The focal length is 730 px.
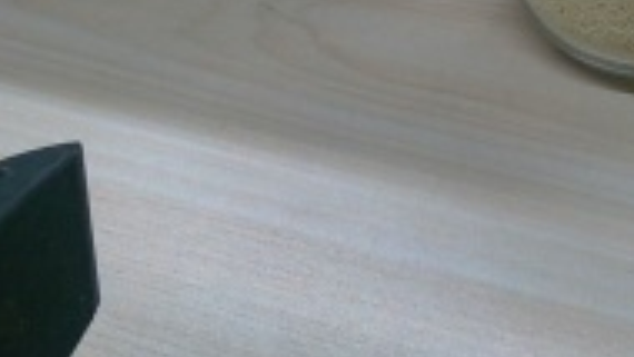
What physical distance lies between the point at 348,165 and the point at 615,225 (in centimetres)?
7.2

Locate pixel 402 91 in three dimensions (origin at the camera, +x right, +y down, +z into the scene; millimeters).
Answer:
(26, -27, 219)

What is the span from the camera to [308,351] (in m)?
0.165

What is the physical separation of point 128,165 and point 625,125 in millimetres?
142

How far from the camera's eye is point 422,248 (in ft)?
0.591

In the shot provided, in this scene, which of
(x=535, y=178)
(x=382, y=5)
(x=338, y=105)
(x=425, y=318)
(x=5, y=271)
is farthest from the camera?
(x=382, y=5)

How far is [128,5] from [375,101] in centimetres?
10.7

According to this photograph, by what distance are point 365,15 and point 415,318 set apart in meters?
0.120

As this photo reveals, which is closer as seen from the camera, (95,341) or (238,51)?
(95,341)

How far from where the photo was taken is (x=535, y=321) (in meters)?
0.163

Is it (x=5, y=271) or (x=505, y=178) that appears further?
(x=505, y=178)

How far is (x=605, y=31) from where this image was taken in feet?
0.662

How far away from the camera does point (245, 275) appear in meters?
0.180

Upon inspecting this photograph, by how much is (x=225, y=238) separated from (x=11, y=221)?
117 mm

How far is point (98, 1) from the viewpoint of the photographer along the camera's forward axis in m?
0.269

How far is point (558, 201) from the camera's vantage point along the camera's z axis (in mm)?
185

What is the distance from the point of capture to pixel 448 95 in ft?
0.709

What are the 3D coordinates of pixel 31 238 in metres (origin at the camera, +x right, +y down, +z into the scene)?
(-0.029, 0.006, 0.076)

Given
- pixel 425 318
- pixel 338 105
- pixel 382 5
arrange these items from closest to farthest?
pixel 425 318
pixel 338 105
pixel 382 5

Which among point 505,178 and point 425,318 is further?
point 505,178

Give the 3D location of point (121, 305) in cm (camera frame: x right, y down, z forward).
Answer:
(-4.6, 3.0, 17.9)

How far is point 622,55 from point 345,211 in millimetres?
94

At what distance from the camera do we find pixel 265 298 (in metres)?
0.175
